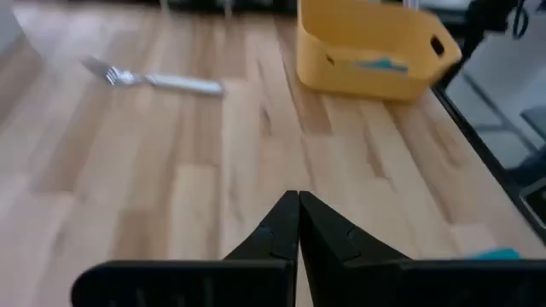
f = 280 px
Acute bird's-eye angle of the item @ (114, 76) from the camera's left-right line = 11°
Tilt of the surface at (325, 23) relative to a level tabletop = 89°
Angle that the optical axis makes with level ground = 50°
